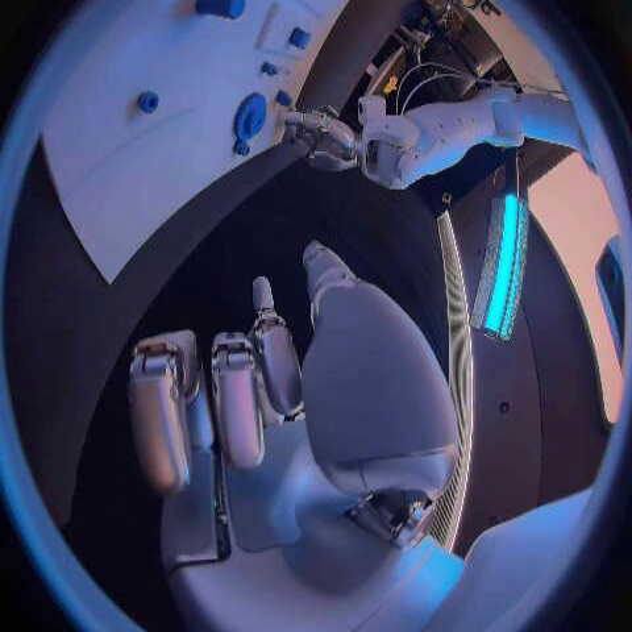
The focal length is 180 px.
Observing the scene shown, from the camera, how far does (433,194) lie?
6.536 ft

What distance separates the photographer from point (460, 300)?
1395mm

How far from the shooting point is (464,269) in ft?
4.782

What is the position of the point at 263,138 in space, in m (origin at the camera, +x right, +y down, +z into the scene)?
(-0.089, -0.270, 0.268)

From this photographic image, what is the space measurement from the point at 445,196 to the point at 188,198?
3.025 meters

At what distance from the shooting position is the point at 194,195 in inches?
7.88

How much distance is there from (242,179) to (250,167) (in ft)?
0.085

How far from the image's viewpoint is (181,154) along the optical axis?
0.437ft

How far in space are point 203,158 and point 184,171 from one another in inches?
1.21

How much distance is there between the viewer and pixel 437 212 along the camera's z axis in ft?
6.979

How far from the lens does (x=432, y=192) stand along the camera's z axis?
198.8cm

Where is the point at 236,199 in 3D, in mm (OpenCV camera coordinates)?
(-162, -204, 338)

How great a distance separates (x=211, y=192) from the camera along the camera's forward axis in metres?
0.242

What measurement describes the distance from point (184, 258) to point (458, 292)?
2.103 metres

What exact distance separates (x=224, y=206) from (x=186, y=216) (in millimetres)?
106

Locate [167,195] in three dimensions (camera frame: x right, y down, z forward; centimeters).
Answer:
(-17.0, -11.5, 15.2)

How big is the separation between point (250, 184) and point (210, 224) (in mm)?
126

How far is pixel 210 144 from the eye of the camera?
16.3 centimetres
